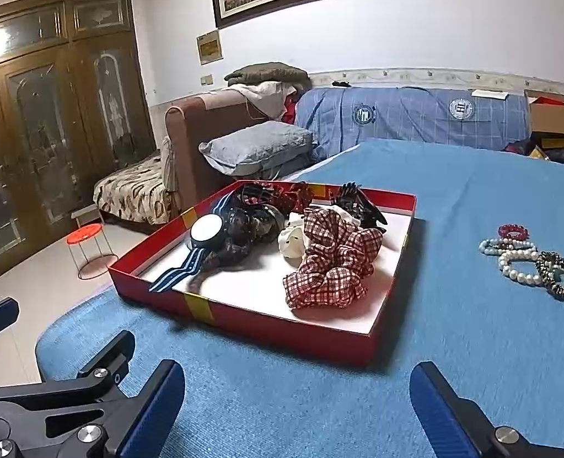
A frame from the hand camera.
Estimate the camera's range to the spot at column 182, row 91. No need to be exact. Reply in plain English.
The camera is 316 cm from the spot at column 182, row 91.

At what distance from the camera does the spot at column 15, row 240 appear? No need to be exact. Reply in plain English.
It's roughly 253 cm from the lens.

Not the pixel distance, the real one: how far is the spot at column 15, row 240 from the spot at column 69, row 421? No need to be exact. Reply in plain English.
roughly 348 cm

is the spot at column 295, row 62 more distant from the lens than the spot at column 69, row 421
Yes

What is the direct line distance between the spot at column 418, row 178 and the spot at column 295, row 62? No need to be exact. Reply in plain English.
208 cm or so.

